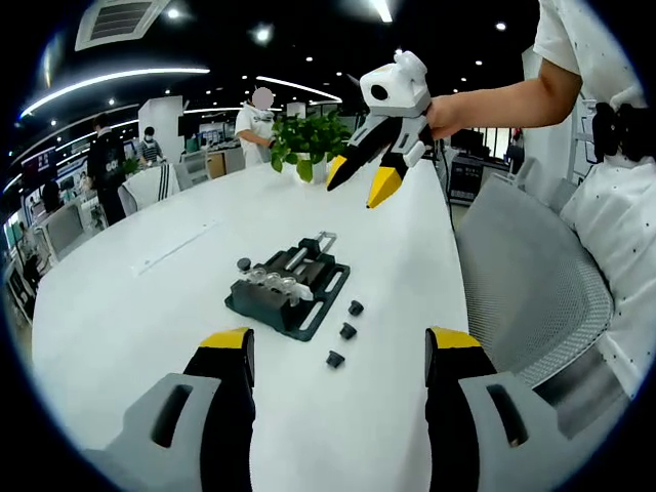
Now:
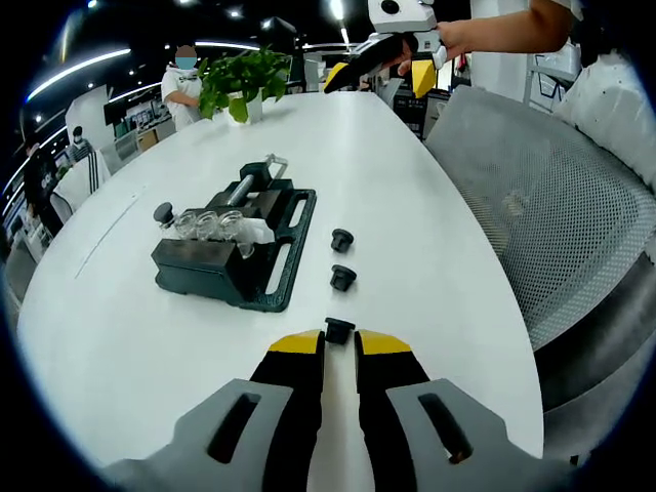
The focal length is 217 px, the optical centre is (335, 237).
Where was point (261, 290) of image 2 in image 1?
[297, 326]
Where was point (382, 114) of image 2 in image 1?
[431, 193]
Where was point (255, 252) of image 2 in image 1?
[299, 303]
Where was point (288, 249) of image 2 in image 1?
[320, 305]
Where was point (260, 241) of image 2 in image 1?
[304, 298]
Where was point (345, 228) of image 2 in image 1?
[360, 300]
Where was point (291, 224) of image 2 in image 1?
[326, 290]
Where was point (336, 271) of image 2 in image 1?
[345, 326]
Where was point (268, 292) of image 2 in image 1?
[301, 328]
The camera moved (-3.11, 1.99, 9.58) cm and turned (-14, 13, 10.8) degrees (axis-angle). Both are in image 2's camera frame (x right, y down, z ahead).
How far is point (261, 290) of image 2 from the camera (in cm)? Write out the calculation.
In image 1: (297, 326)
Lens distortion: too large to triangulate
Depth ≈ 15.1 cm
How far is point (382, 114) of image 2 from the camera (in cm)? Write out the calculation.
In image 1: (431, 193)
Lens distortion: too large to triangulate
Depth ≈ 66.5 cm
